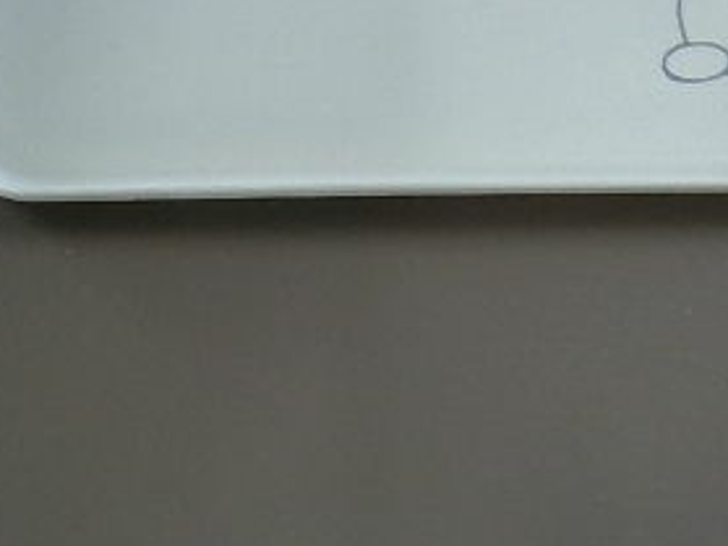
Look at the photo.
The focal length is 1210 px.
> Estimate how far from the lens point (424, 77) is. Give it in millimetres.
364 millimetres
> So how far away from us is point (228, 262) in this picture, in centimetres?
35.3 centimetres
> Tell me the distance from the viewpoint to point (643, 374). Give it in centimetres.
33.9 centimetres
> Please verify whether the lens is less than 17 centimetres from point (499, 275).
Nope
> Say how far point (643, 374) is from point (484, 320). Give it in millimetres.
46 millimetres
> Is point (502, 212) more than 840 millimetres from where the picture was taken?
Nope
